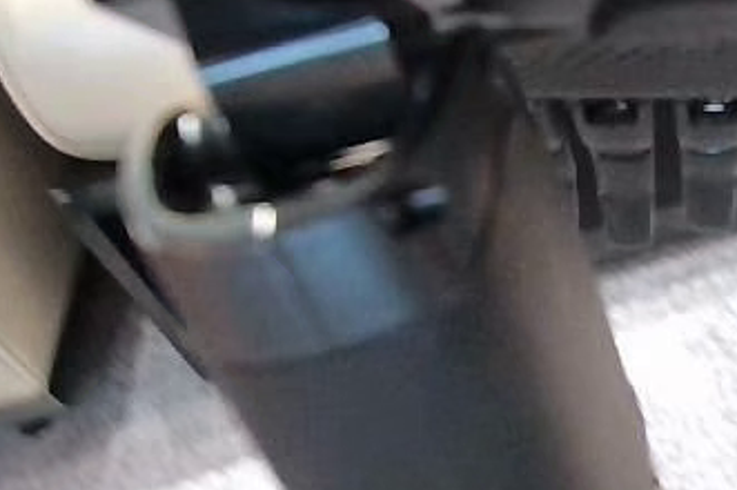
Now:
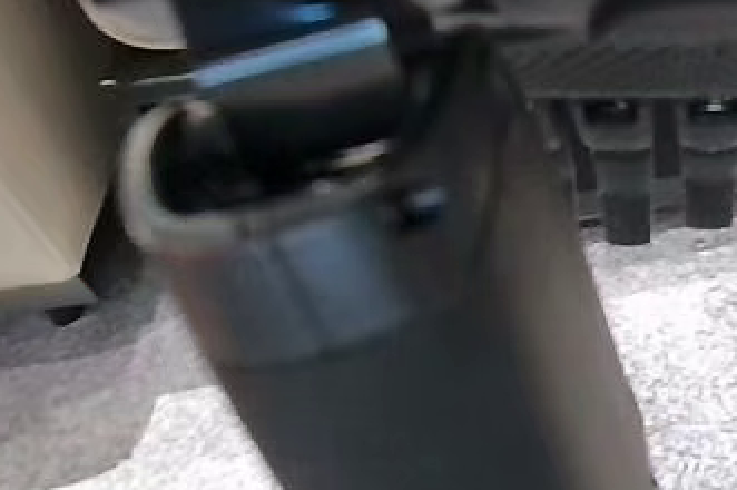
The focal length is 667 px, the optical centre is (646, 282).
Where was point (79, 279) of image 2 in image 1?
[45, 390]
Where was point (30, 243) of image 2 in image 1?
out of view
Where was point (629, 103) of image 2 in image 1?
on the gripper
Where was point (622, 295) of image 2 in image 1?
hidden
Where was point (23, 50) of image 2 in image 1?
out of view
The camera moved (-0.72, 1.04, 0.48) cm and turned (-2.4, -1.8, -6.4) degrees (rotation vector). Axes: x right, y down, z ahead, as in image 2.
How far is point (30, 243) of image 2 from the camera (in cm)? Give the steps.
In image 1: out of view, so can't triangulate
Depth ≈ 43.2 cm
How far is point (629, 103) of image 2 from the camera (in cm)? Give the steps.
In image 1: it moves with the camera, so can't triangulate
Depth ≈ 11.3 cm
